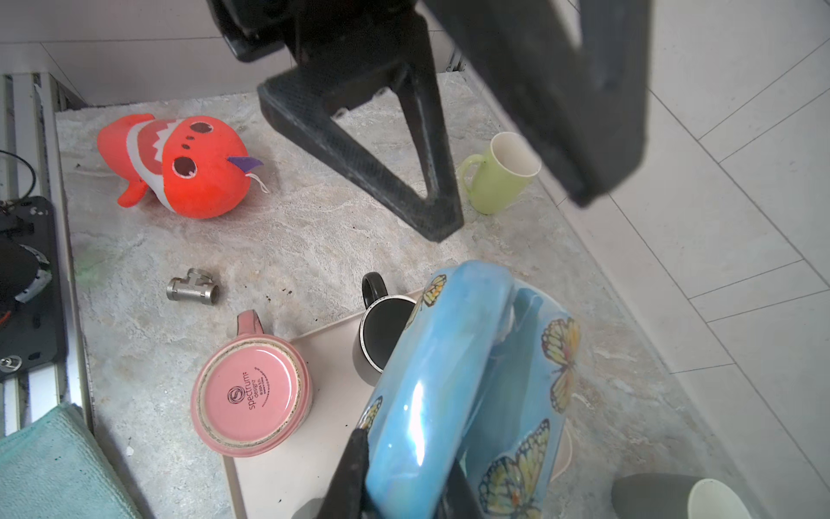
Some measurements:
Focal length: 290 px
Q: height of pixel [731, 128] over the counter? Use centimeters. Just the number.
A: 22.1
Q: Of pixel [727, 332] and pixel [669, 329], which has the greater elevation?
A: pixel [727, 332]
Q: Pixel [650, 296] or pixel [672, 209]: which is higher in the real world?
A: pixel [672, 209]
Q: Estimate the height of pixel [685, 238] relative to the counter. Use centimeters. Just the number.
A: 11.6
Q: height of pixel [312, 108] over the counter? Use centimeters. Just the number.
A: 30.9
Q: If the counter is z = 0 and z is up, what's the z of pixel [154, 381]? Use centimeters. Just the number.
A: 0.0
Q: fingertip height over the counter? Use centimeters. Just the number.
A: 27.6
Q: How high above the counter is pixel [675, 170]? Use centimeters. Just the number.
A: 15.7
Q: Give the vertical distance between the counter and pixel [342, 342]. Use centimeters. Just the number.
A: 0.0
